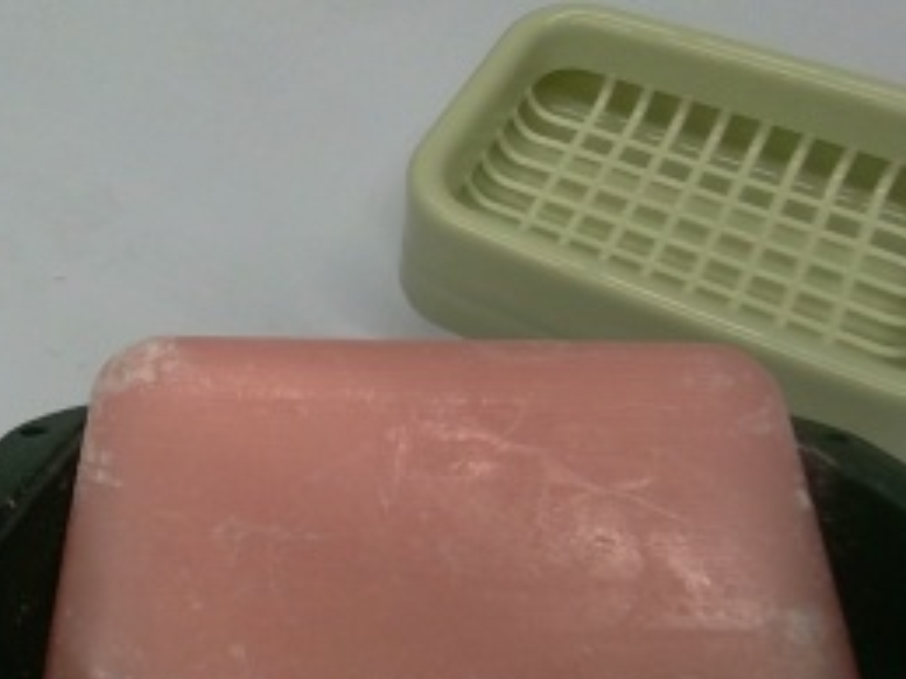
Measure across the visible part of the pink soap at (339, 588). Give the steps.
Real size ~ 7.2 cm
Edges: (62, 586), (835, 594)
Size in the image = sqrt((835 - 62)**2 + (594 - 586)**2) = 773 px
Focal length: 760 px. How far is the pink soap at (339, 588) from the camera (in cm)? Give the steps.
Distance = focal length * real size / size in the image = 760 * 7.2 / 773 = 7.1 cm
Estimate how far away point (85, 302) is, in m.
0.20
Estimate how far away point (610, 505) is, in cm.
7.2
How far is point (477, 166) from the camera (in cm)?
17.7
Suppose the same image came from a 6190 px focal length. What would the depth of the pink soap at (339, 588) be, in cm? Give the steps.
Distance = focal length * real size / size in the image = 6190 * 7.2 / 773 = 57.7 cm
